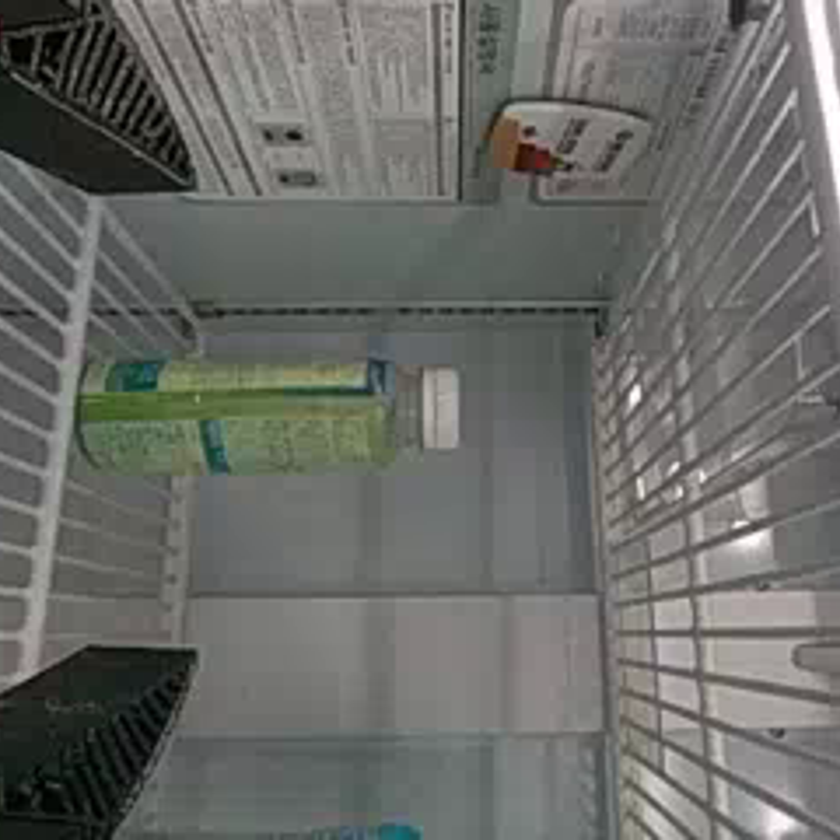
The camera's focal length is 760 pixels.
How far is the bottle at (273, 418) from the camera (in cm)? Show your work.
Physical span ≈ 17.2 cm
Opposite edges: (78, 418), (456, 418)
Span in pixels = 456 − 78 = 378 px
Distance from the camera = focal length × physical span ÷ span in pixels = 760 × 17.2 ÷ 378 = 34.6 cm
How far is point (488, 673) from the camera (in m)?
0.47
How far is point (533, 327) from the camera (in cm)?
53.6
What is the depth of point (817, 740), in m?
0.48
